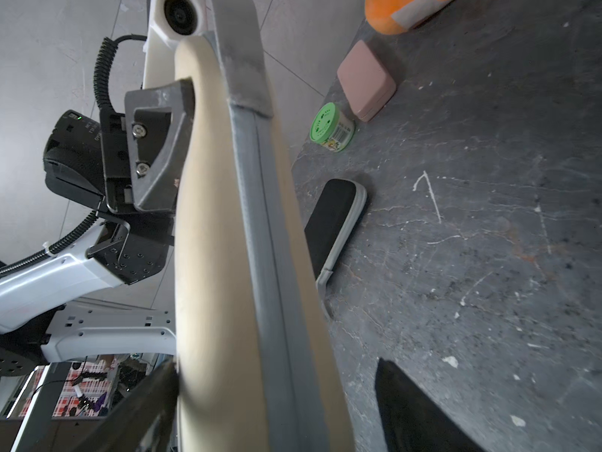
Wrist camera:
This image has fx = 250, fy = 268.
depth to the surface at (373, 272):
33.6cm
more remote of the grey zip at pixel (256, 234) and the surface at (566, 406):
The surface at (566, 406)
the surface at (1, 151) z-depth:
45.9cm
